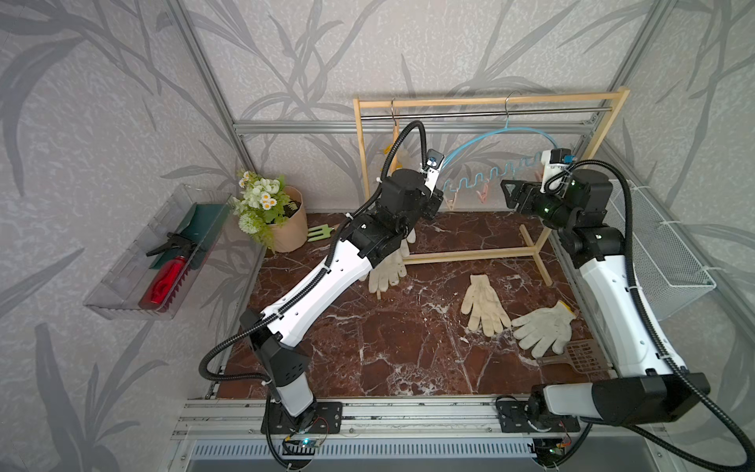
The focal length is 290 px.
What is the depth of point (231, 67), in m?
0.834
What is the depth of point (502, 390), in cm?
79.9
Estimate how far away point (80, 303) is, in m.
0.522
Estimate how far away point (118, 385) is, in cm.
59.5
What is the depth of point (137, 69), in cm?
63.3
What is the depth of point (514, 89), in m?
0.892
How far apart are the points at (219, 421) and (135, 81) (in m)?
0.836
